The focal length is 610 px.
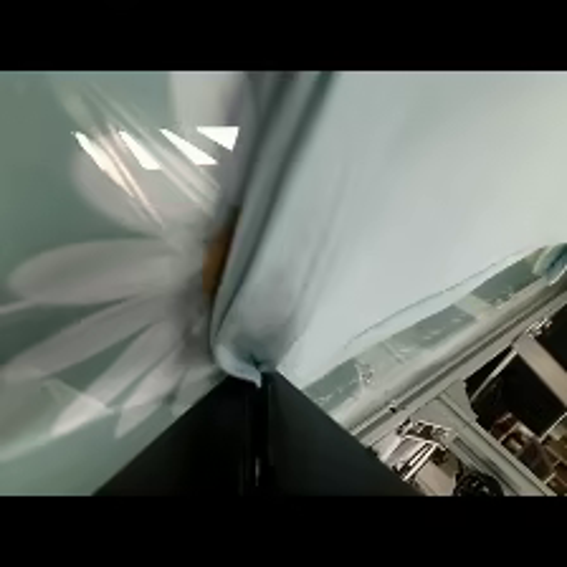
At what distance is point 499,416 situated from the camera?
2.108 feet

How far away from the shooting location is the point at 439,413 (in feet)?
1.49

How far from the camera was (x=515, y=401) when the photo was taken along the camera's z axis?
0.63 meters

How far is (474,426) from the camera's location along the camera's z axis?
1.508 ft

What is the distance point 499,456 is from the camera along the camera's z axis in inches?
17.97

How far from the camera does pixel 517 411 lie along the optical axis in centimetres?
63.3
